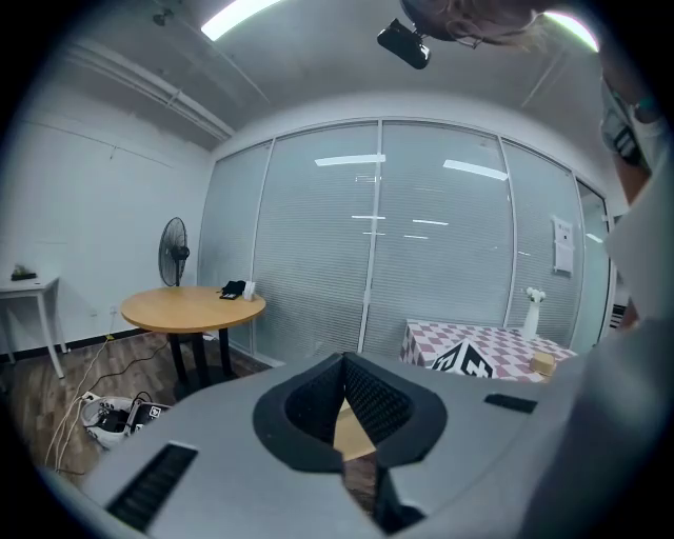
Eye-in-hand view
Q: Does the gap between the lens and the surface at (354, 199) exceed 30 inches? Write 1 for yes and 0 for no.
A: 1
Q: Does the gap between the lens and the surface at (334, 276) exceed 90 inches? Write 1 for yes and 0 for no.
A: 0
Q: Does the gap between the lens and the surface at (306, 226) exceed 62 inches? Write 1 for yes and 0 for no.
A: 0
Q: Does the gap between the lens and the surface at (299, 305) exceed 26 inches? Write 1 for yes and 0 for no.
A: 1
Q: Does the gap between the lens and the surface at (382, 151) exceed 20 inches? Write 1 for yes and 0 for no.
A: 1
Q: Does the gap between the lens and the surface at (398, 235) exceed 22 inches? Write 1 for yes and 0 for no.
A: 1
